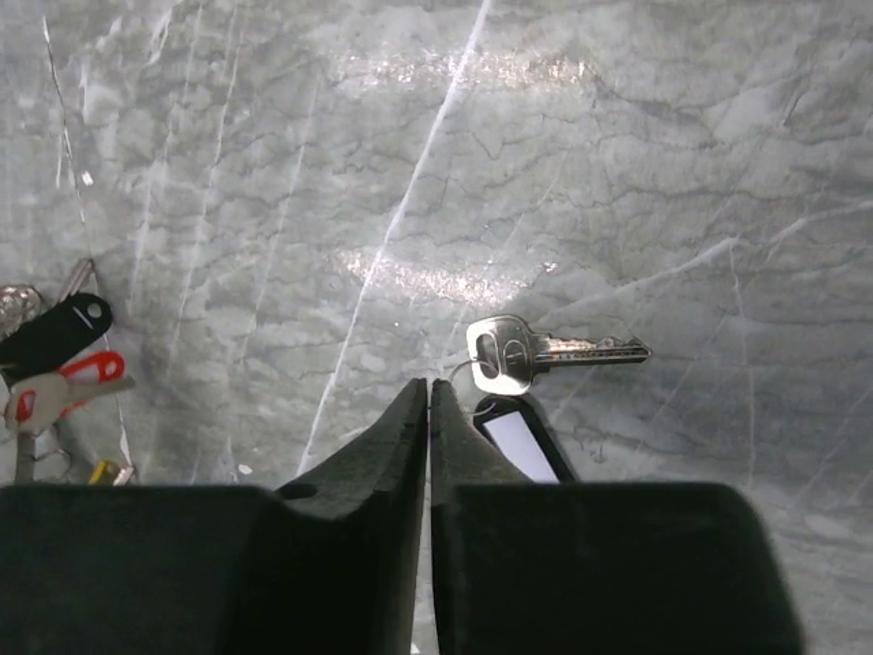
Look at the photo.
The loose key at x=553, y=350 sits 40 millimetres from the gripper's fingertips.
